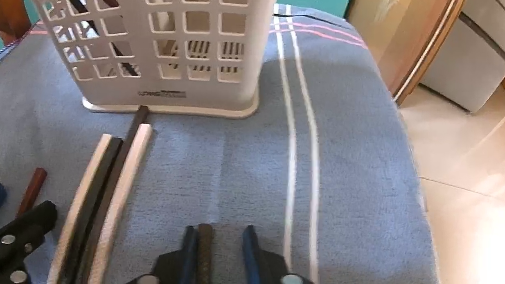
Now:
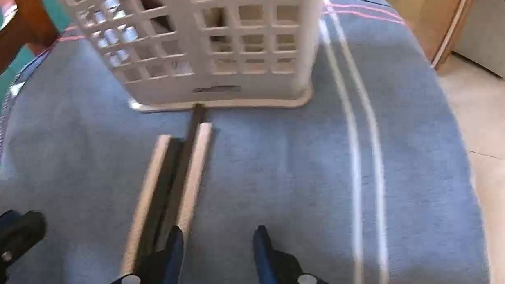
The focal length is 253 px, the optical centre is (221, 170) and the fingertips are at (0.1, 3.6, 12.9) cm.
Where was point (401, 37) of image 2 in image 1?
[357, 58]
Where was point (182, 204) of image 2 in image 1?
[113, 202]
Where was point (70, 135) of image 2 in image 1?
[22, 128]
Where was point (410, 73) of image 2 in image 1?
[361, 91]
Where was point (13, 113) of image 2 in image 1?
out of view
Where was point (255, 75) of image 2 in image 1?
[199, 82]
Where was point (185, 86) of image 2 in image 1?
[132, 89]
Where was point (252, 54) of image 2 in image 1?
[198, 60]
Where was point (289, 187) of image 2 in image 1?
[219, 195]
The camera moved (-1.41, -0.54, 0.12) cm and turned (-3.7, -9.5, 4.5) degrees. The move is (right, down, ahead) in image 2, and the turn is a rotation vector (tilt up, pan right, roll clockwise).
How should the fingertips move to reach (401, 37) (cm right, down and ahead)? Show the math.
Match in image 1: (357, 58)
Lens distortion: too large to triangulate
Depth by eye ≈ 15.3 cm
Right of the camera ≈ 15.5 cm
Down from the camera ≈ -11.4 cm
From the fingertips = (right, down, depth) - fingertips = (15.5, -11.4, 15.3) - (0.1, 3.6, 12.9) = (15.4, -15.0, 2.4) cm
Between the fingers? no
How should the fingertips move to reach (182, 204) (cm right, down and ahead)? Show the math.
Match in image 1: (113, 202)
Lens distortion: too large to triangulate
Depth by eye ≈ 13.5 cm
Right of the camera = (x - centre x) · depth / focal length = (182 - 221) · 13.5 / 253 = -2.1 cm
Down from the camera = (y - centre y) · depth / focal length = (204 - 170) · 13.5 / 253 = 1.8 cm
From the fingertips = (right, down, depth) - fingertips = (-2.1, 1.8, 13.5) - (0.1, 3.6, 12.9) = (-2.2, -1.8, 0.6) cm
Between the fingers? maybe
